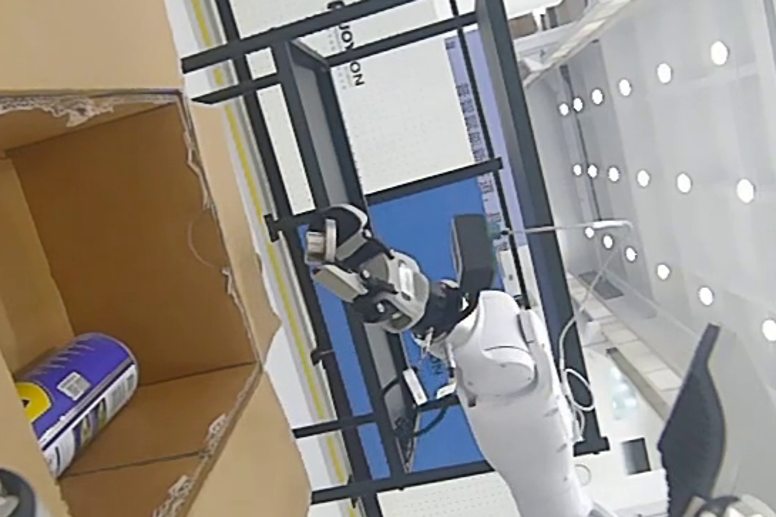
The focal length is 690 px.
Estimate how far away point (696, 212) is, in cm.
609.9
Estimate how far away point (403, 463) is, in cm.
121.1
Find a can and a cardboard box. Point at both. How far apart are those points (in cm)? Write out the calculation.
Can: pixel (74, 388), depth ≈ 46.2 cm
Cardboard box: pixel (43, 190), depth ≈ 54.7 cm
Difference in the image plane ≈ 16.2 cm
Depth difference = 54.7 - 46.2 = 8.5 cm
Total distance = √(difference in the image plane² + depth difference²) = √(16.2² + 8.5²) = 18.3 cm
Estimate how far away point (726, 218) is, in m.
5.755
